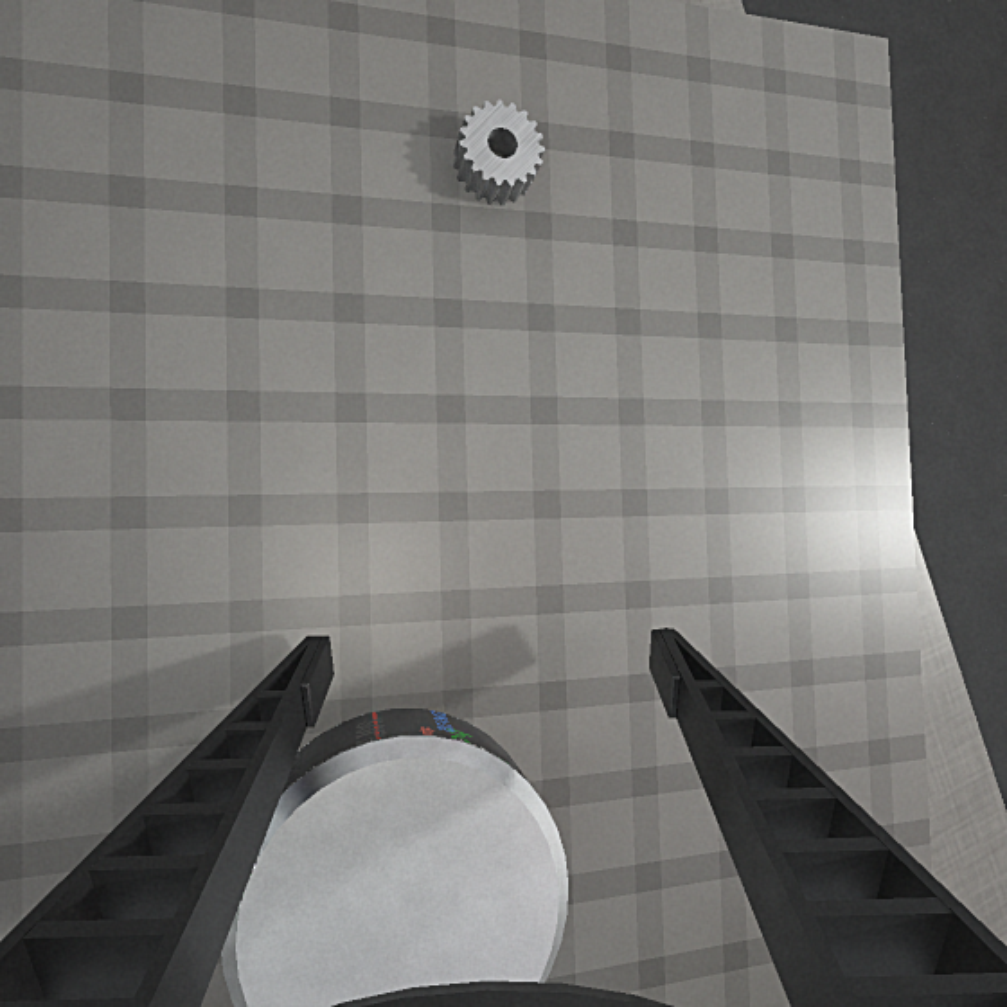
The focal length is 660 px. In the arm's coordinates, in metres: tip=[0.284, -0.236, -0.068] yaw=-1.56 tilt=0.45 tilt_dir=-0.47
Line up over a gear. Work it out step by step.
Gear: pixel (504, 141)
Going straight down, the gripper lands at: (479, 641)
Gap right in the picture ~ 0.010 m
Gap up in the picture ~ 0.154 m
Picture right, in the arm's axes = (cos(yaw), sin(yaw)) = (cos(-1.56), sin(-1.56)) = (0.011, -1.000)
Picture up, in the arm's axes = (-sin(yaw), cos(yaw)) = (1.000, 0.011)
Move = gap right * picture right + gap up * picture up = 0.010 * (0.011, -1.000) + 0.154 * (1.000, 0.011) = (0.154, -0.008) m
New position = tip + move = (0.284, -0.236) + (0.154, -0.008) = (0.438, -0.244) m
Length of the move = sqrt(0.154**2 + (-0.008)**2) = 0.154 m
Lined up to begin with (within 0.02 m)? 0.154 >= 0.02, so no
